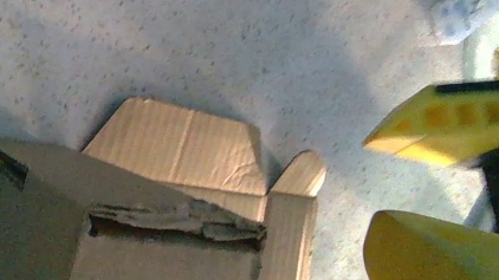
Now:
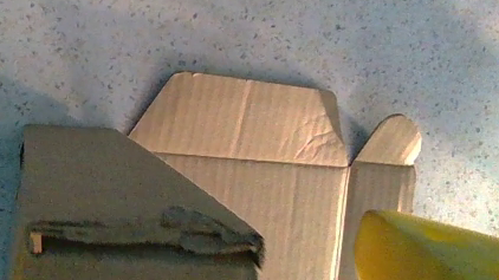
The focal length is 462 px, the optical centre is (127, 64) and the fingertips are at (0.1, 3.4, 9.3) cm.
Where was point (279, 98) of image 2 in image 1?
[215, 129]
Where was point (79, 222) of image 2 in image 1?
[129, 207]
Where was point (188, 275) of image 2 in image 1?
[209, 258]
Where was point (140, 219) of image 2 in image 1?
[174, 207]
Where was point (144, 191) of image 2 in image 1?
[161, 189]
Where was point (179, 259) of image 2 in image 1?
[201, 244]
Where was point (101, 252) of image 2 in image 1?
[142, 235]
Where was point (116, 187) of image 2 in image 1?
[136, 184]
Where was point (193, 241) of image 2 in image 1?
[213, 229]
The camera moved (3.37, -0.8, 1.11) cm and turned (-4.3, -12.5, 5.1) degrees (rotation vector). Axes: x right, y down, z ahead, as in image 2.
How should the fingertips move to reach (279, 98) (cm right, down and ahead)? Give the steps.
Same point in image 1: (215, 129)
Lens distortion: small
With the camera's turn undone = (215, 129) rotated by (4.3, 12.5, -5.1) degrees = (329, 84)
Parallax in x = 329 − 279 = 50 px
Pixels from centre = 329 − 127 = 202 px
Depth = (focal length × move right − pixels from centre × move ahead) / parallax = (462 × 3.37 − 202 × 1.11) / 50 = (1556.94 − 224.22) / 50 = 1332.72 / 50 = 26.7 cm
Right of the camera = (x − centre x) × depth / focal length = (279 − 127) × 26.7 / 462 = 8.8 cm
Down from the camera = (y − centre y) × depth / focal length = (98 − 64) × 26.7 / 462 = 2.0 cm
Offset = (right, down, depth) − fingertips = (8.8, 2.0, 26.7) − (0.1, 3.4, 9.3) = (8.7, -1.4, 17.4) cm
If I closed now, would that point be between the fingertips? no
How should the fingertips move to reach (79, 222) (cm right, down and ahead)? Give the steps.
Same point in image 1: (129, 207)
Lens distortion: small
With the camera's turn undone = (129, 207) rotated by (4.3, 12.5, -5.1) degrees = (242, 168)
Parallax in x = 242 − 79 = 163 px
Pixels from centre = 242 − 127 = 115 px
Depth = (focal length × move right − pixels from centre × move ahead) / parallax = (462 × 3.37 − 115 × 1.11) / 163 = (1556.94 − 127.65) / 163 = 1429.29 / 163 = 8.8 cm
Right of the camera = (x − centre x) × depth / focal length = (79 − 127) × 8.8 / 462 = -0.9 cm
Down from the camera = (y − centre y) × depth / focal length = (222 − 64) × 8.8 / 462 = 3.0 cm
Offset = (right, down, depth) − fingertips = (-0.9, 3.0, 8.8) − (0.1, 3.4, 9.3) = (-1.0, -0.4, -0.5) cm
If I closed now, would that point be between the fingertips? yes
